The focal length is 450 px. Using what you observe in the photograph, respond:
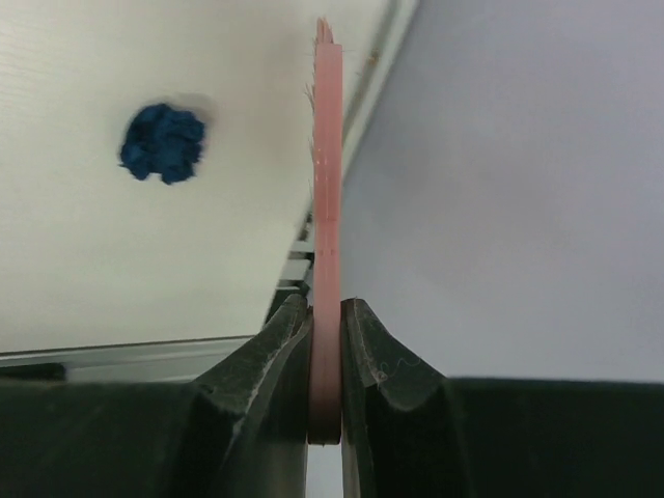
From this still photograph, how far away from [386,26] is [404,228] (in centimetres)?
12.7

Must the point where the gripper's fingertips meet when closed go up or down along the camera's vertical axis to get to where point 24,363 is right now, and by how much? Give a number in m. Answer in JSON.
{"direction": "down", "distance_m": 0.059}

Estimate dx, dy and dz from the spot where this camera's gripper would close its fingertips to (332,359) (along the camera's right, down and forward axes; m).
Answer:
(0.003, 0.010, -0.034)

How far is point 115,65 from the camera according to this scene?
217 mm

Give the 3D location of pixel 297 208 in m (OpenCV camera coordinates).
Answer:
(-0.024, -0.029, 0.317)

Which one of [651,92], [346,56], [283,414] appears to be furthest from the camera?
[346,56]

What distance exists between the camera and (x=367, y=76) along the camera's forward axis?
28.2 cm

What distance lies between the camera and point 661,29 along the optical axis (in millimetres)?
180

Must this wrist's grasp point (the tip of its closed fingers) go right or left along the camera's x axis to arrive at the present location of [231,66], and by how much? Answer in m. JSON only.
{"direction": "left", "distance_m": 0.051}

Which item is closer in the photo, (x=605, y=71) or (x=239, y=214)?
(x=605, y=71)

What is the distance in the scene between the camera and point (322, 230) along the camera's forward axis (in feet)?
0.482

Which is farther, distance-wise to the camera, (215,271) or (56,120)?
(215,271)

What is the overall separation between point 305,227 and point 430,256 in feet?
0.325

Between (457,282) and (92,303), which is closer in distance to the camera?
(457,282)

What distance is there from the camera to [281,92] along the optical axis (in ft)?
0.855

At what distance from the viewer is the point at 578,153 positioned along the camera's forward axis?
0.209 m

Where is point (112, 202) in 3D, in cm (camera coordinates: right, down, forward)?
(-12.6, -2.7, 25.8)

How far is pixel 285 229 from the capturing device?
325 mm

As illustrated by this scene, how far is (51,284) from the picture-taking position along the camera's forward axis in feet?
0.895

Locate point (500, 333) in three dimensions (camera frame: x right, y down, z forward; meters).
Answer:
(0.092, 0.046, 0.243)

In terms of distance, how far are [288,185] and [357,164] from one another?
62 millimetres

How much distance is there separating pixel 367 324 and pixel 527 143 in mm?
169

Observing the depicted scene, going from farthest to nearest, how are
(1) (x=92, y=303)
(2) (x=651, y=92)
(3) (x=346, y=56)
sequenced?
(1) (x=92, y=303) → (3) (x=346, y=56) → (2) (x=651, y=92)

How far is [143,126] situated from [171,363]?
20.0cm

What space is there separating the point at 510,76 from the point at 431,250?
111 millimetres

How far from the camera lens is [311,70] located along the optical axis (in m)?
0.261

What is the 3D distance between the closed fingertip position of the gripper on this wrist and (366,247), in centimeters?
19.8
